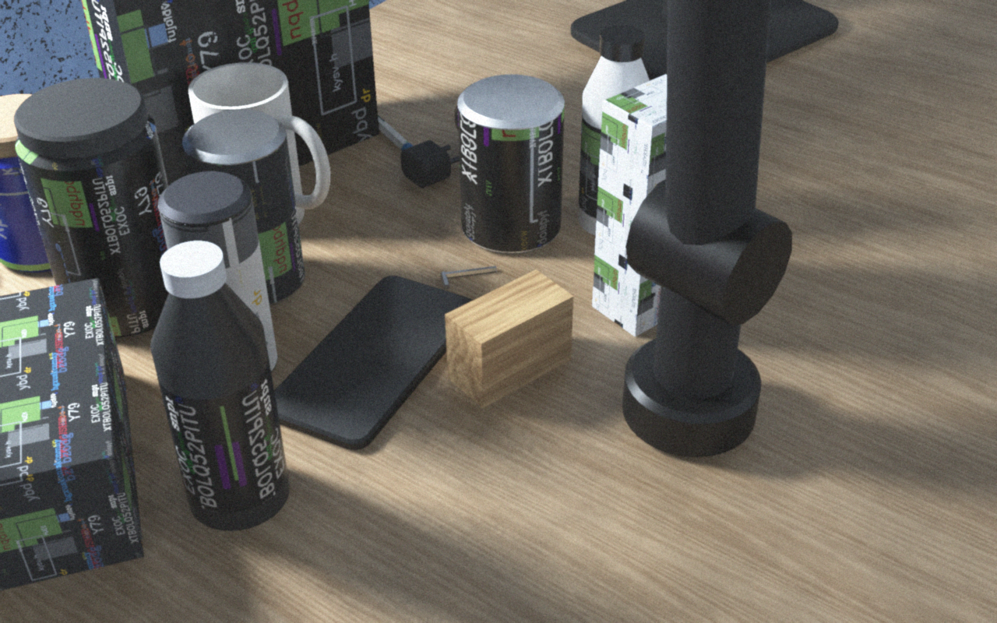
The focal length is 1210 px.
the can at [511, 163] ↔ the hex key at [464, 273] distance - 9 cm
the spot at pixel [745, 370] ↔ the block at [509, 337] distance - 14 cm
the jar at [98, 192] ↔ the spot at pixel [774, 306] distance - 45 cm
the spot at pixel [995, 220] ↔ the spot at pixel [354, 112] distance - 50 cm
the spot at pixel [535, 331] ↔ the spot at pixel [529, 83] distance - 20 cm
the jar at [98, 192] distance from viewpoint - 73 cm
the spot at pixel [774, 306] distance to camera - 83 cm
